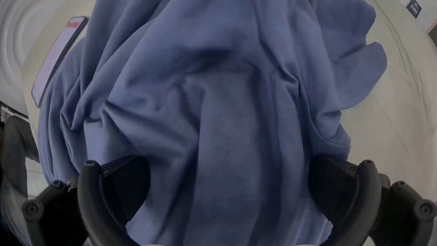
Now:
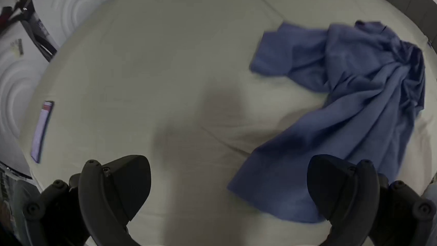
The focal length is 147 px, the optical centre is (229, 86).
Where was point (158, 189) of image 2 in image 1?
hidden
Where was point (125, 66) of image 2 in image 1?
out of view
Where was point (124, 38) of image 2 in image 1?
out of view
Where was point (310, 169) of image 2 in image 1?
on the gripper
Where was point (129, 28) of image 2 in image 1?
out of view
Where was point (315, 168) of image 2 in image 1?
on the gripper
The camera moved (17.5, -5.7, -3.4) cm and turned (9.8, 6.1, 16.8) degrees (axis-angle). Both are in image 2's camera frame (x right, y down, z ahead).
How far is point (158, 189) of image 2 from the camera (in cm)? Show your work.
Match in image 1: hidden, so can't triangulate
Estimated depth ≈ 11.4 cm
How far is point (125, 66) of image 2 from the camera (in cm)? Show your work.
Match in image 1: out of view, so can't triangulate
Estimated depth ≈ 20.7 cm
